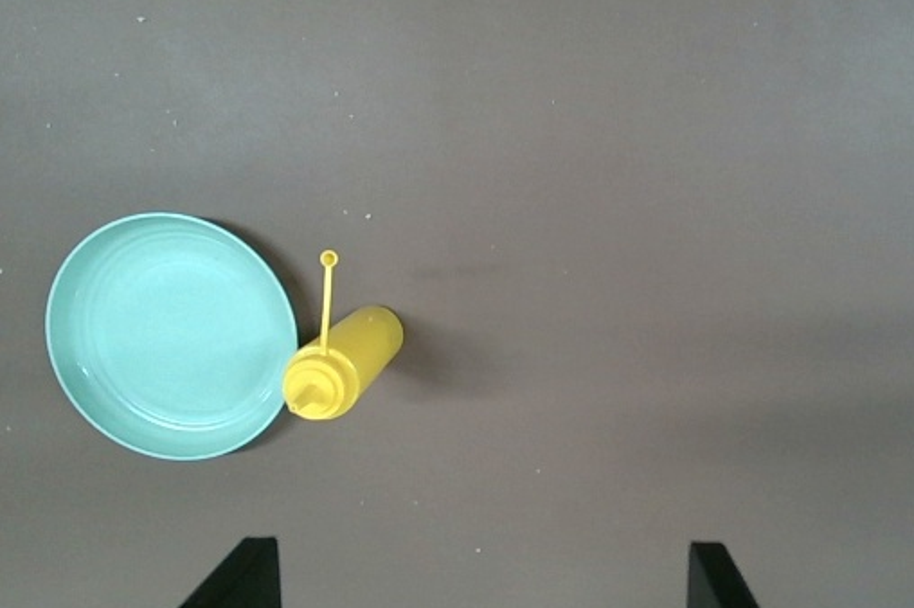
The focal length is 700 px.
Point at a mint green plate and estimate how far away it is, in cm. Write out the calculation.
Location: (170, 328)
Edge pixels: (140, 453), (198, 220)
Apparent size = sqrt((198 - 140)^2 + (453 - 220)^2) = 240 px
Physical size ≈ 19.7 cm
Distance = focal length * physical size / apparent size = 700 * 19.7 / 240 = 57.5 cm
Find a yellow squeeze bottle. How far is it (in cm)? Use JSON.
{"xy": [339, 364], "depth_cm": 41.6}
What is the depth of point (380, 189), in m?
0.54
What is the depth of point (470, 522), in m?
0.59
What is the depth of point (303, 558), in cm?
59.9
